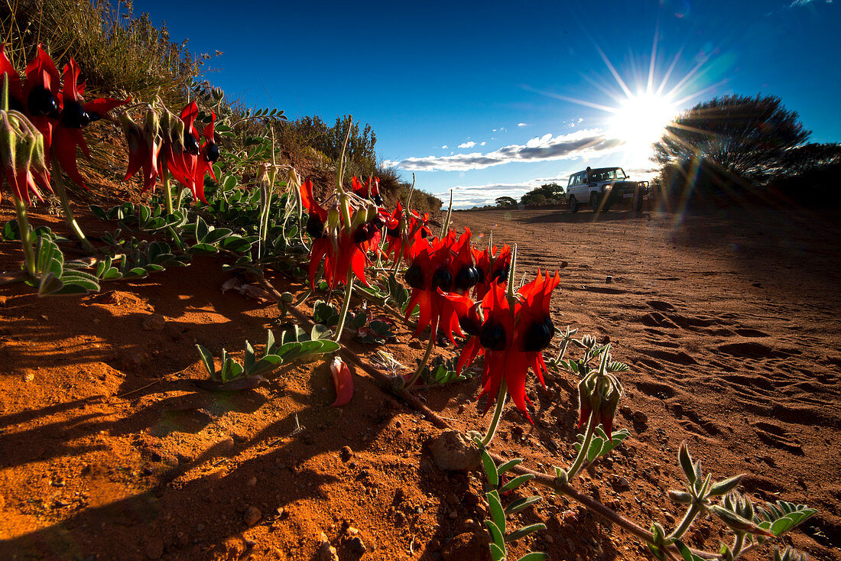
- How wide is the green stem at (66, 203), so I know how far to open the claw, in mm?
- 6 mm.
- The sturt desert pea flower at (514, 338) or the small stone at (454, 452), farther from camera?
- The small stone.
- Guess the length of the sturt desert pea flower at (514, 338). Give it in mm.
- 86 mm.
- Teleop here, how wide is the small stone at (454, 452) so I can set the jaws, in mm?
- 35 mm.
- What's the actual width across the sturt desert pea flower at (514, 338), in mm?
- 46 mm.
